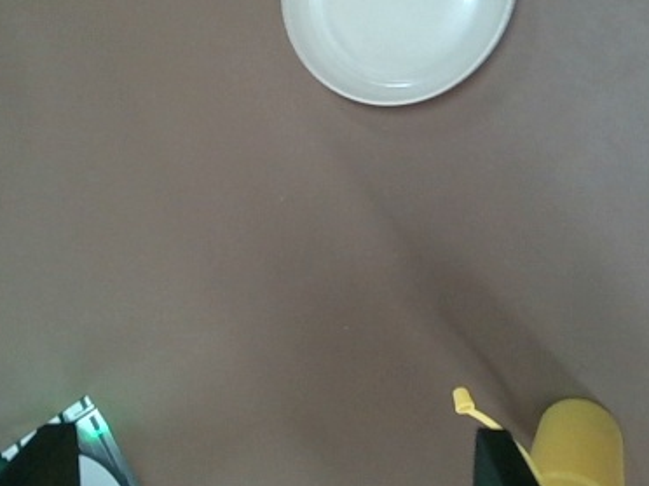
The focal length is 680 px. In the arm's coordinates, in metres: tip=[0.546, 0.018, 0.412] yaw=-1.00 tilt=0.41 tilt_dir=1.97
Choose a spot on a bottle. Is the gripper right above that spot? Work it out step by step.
Bottle: pixel (571, 448)
Going straight down, the gripper lands at: (509, 245)
Error right in the image ≈ 0.053 m
Error up in the image ≈ -0.119 m
Image right, in the arm's axes = (cos(yaw), sin(yaw)) = (cos(-1.00), sin(-1.00)) = (0.540, -0.841)
Image up, in the arm's axes = (-sin(yaw), cos(yaw)) = (0.841, 0.540)
Move = error right · image right + error up · image up = 0.053 · (0.540, -0.841) + (-0.119) · (0.841, 0.540) = (-0.071, -0.109) m
Goal = tip + move = (0.546, 0.018) + (-0.071, -0.109) = (0.475, -0.091) m
Distance to move = √((-0.071)² + (-0.109)²) = 0.130 m
Lined up (within 0.02 m)? 0.130 ≥ 0.02, so no
